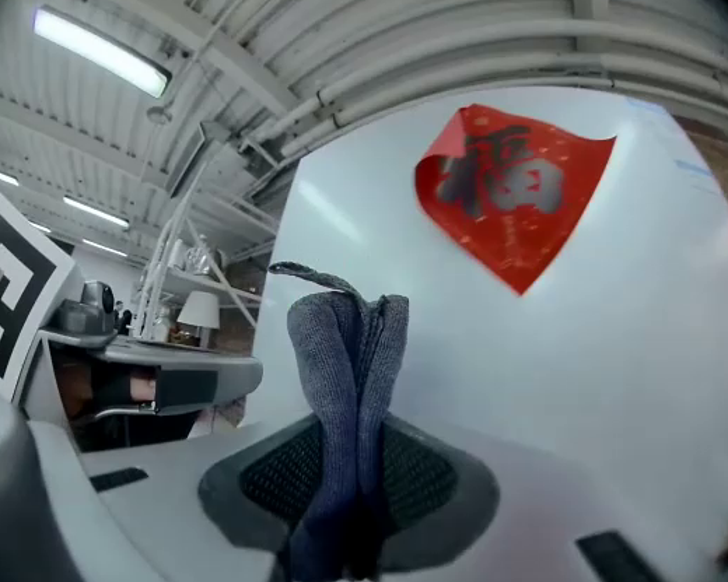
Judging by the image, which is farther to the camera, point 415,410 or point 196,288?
point 196,288

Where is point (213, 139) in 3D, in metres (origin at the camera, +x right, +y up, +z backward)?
(-1.150, 1.222, -1.250)

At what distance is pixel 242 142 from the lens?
138.4 centimetres

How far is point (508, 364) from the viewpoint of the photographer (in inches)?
4.20

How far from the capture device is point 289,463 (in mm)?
63

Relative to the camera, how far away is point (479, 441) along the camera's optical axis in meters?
0.10

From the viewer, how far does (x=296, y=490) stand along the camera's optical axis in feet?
0.20

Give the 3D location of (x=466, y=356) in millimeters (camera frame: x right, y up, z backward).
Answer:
(64, -39, -120)

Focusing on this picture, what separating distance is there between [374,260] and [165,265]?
0.95 meters

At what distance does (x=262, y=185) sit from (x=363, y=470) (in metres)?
2.03

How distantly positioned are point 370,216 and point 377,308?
0.12m

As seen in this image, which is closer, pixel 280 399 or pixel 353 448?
pixel 353 448

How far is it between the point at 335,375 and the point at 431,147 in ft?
0.50

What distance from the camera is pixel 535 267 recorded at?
11.0cm

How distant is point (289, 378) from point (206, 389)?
0.314 ft

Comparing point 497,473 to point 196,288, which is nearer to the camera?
point 497,473

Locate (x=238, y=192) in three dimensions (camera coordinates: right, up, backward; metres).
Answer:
(-1.191, 0.976, -1.768)

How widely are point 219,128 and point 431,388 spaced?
85.13 inches

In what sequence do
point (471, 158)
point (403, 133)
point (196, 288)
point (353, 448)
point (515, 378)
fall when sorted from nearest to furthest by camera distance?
point (353, 448), point (515, 378), point (471, 158), point (403, 133), point (196, 288)

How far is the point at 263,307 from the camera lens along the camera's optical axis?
23.7 centimetres

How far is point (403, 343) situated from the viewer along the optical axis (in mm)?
102

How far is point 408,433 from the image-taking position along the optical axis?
77 mm

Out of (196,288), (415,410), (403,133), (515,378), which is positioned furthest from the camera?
(196,288)
